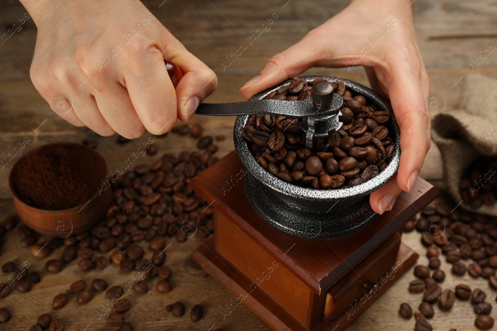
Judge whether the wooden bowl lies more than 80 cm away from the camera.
no
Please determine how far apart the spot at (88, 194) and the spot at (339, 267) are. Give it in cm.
about 22 cm
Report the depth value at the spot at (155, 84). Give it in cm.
about 45 cm
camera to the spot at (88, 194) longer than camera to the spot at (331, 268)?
yes
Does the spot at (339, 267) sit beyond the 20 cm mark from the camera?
yes
